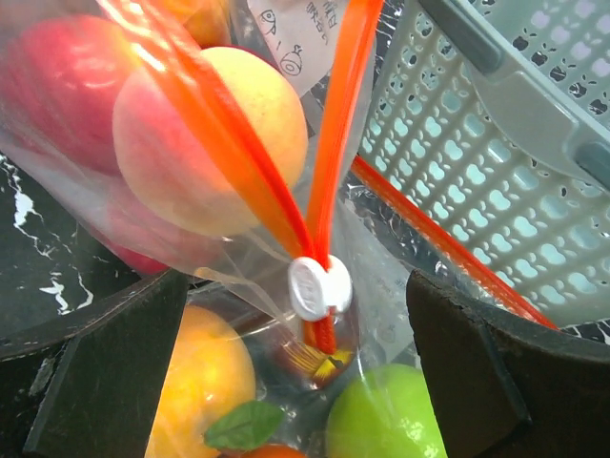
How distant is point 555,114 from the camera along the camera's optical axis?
0.180 m

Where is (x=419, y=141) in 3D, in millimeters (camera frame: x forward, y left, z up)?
(272, -89, 66)

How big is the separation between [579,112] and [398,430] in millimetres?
174

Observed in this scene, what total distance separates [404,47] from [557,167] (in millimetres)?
125

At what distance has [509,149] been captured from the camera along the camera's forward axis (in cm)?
21.4

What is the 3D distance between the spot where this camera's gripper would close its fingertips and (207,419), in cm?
7.8

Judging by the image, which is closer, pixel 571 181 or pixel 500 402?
pixel 500 402

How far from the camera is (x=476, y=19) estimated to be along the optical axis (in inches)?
7.61

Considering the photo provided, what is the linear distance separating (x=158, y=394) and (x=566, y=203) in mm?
222

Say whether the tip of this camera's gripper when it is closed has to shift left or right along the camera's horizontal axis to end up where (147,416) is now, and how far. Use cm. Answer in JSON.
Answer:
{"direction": "left", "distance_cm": 4.5}

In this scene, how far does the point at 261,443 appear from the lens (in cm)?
17.3

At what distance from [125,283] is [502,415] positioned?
239mm

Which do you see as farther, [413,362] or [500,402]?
[413,362]

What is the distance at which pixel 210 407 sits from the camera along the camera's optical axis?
0.167 metres

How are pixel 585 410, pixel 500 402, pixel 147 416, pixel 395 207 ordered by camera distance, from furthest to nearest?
pixel 395 207 → pixel 147 416 → pixel 500 402 → pixel 585 410

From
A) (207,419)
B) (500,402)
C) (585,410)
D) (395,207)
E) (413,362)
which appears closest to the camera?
(585,410)

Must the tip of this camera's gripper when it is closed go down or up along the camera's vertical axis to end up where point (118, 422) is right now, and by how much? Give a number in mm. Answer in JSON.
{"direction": "down", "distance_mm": 31}

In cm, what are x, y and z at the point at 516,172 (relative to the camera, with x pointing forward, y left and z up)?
(21.8, -12.8, 3.5)

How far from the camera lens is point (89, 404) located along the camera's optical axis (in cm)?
8.3

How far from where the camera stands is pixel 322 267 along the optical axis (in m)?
0.095

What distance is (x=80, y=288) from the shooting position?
0.809 ft

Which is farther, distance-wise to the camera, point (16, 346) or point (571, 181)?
point (571, 181)

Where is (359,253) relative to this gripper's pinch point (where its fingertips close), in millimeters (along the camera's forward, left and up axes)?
(146, -50, 2)

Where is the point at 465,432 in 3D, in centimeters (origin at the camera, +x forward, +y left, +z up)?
(9.5, -4.3, -5.2)

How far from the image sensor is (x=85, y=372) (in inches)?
3.20

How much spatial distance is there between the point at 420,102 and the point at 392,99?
0.029 m

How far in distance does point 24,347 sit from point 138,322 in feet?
0.115
